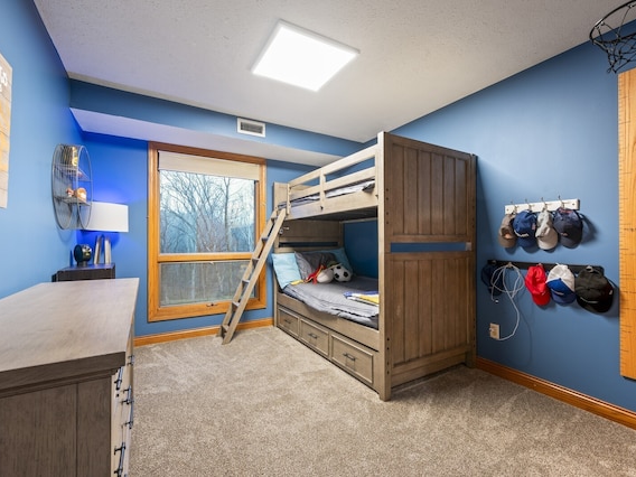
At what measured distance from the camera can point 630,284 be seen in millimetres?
1796

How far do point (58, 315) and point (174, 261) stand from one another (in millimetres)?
2525

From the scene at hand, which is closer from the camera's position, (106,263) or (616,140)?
(616,140)

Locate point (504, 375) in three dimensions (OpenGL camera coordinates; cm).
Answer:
(152, -111, -239)

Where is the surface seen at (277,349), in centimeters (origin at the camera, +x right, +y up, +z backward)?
(-41, -113, -302)

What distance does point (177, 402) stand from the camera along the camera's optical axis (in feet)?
6.79

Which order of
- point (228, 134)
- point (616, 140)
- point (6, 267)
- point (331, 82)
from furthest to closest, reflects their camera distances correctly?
point (228, 134) > point (331, 82) > point (616, 140) > point (6, 267)

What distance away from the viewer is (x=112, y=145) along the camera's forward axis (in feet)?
10.3

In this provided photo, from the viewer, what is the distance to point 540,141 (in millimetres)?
2247

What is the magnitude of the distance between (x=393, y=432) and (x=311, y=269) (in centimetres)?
228

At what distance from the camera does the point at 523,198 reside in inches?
92.2

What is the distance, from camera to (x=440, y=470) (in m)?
1.44

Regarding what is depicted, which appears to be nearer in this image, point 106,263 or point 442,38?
point 442,38

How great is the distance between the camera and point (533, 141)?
7.51 feet

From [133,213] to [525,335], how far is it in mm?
3859

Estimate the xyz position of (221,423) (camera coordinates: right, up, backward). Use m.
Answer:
(-0.59, -1.14, -1.83)

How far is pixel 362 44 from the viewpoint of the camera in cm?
207

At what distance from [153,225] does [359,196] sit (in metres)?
2.35

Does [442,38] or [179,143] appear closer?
[442,38]

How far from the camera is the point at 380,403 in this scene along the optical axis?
205cm

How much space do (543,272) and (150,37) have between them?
3243 millimetres

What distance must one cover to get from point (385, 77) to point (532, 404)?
2.70 metres

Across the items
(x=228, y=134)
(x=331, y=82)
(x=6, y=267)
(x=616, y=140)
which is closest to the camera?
(x=6, y=267)
